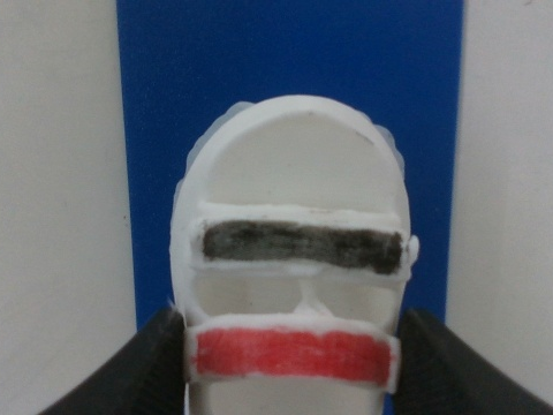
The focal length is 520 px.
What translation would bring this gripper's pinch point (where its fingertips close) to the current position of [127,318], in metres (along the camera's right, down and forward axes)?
(-0.050, 0.003, 0.045)

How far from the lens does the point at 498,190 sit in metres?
0.16

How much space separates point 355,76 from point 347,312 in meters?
0.08

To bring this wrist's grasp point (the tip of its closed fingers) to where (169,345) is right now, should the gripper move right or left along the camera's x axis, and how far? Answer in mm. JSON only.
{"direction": "left", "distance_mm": 22}

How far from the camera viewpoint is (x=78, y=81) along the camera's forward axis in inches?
5.92

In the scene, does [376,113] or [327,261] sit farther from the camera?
[376,113]

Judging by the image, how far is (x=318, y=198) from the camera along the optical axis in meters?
0.10

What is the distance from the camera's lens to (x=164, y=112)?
152mm

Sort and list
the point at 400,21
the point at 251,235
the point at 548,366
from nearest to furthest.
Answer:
the point at 251,235, the point at 400,21, the point at 548,366

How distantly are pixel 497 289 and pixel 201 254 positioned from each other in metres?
0.11

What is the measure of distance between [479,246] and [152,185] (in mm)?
101

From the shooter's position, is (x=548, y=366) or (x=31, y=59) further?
(x=548, y=366)

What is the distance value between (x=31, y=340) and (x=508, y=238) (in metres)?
0.15

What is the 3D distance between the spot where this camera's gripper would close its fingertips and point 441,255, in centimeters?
6.7

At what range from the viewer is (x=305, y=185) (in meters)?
0.10

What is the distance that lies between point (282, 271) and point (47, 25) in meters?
0.11

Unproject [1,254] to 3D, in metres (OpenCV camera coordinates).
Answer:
(-0.086, 0.015, 0.160)

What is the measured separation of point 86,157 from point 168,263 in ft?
0.13

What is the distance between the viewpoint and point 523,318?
166 mm

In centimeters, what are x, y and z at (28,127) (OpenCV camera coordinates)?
(-7.4, -2.4, 15.3)

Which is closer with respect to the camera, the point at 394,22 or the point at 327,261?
the point at 327,261

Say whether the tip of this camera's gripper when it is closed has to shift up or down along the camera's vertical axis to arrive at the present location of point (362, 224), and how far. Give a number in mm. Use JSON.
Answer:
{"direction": "up", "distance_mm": 30}

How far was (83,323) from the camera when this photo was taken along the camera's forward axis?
0.16 metres

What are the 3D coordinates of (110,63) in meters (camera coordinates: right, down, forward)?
(-0.048, -0.042, 0.150)

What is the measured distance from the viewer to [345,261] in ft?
0.32

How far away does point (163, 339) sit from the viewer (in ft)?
0.32

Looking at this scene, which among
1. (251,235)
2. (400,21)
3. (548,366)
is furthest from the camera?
(548,366)
